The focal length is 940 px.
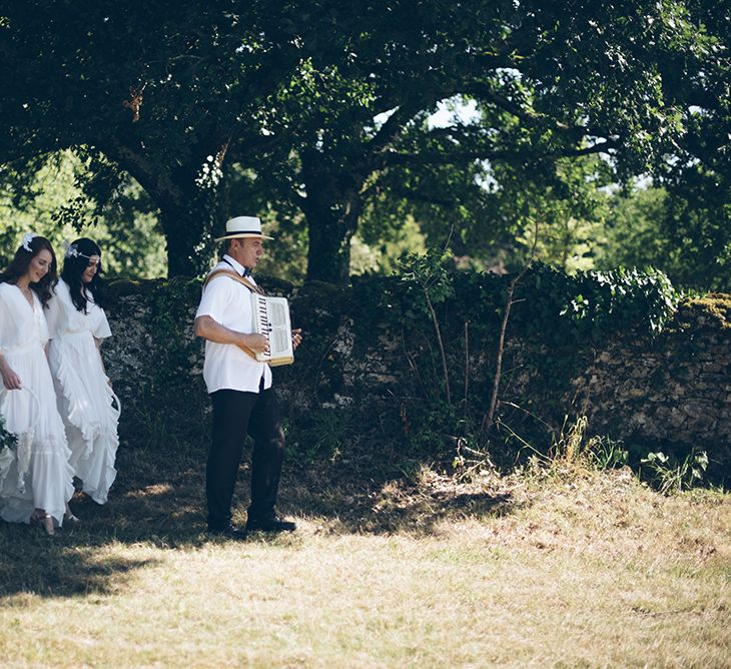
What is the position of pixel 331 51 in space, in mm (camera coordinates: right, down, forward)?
(-359, -3029, 10047)

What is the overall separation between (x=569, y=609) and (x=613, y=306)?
4.75 metres

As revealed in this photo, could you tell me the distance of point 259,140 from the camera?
576 inches

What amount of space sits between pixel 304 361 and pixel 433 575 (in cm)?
427

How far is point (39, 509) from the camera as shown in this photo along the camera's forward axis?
23.6ft

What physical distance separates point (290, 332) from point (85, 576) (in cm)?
239

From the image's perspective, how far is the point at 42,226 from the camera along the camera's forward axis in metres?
25.6

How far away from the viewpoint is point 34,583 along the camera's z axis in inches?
232

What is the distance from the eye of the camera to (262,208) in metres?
20.2

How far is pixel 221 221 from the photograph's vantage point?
13172mm

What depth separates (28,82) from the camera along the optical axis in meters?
10.3

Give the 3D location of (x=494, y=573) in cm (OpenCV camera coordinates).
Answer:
(91, 169, 662)

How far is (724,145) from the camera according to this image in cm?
1263

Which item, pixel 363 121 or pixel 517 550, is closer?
pixel 517 550

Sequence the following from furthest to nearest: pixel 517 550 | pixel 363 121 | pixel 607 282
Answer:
pixel 363 121 → pixel 607 282 → pixel 517 550

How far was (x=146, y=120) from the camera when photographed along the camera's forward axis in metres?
10.2

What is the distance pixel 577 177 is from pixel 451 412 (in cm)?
913

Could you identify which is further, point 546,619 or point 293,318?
point 293,318

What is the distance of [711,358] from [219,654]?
6.96m

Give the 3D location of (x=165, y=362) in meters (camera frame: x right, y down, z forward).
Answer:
(-2.21, 0.30, 10.37)

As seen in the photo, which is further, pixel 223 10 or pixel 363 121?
pixel 363 121

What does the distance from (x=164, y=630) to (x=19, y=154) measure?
8.76 meters

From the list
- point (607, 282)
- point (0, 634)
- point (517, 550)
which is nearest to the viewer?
point (0, 634)
